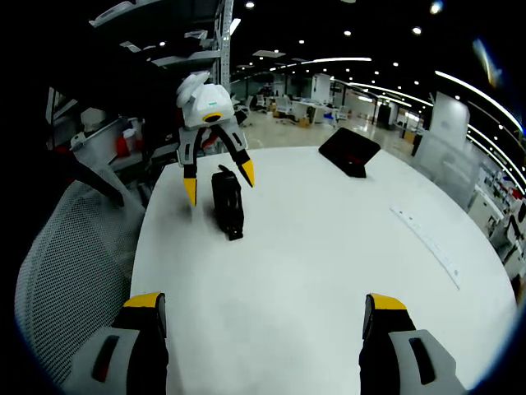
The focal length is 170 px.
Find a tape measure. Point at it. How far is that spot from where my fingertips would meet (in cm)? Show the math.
Where the fingertips would meet: pixel (269, 289), depth ≈ 12.5 cm
Tape measure: pixel (228, 202), depth ≈ 27.3 cm
Forward = object depth - fingertip depth = 27.3 - 12.5 = 14.8 cm
Right of the fingertips ≈ -6.2 cm
Down from the fingertips ≈ -7.4 cm
Total distance = sqrt(forward^2 + right^2 + down^2) = sqrt(14.8^2 + (-6.2)^2 + (-7.4)^2) = 17.7 cm
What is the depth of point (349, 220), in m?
0.319
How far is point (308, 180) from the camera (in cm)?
43.5
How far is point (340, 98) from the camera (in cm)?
457.2
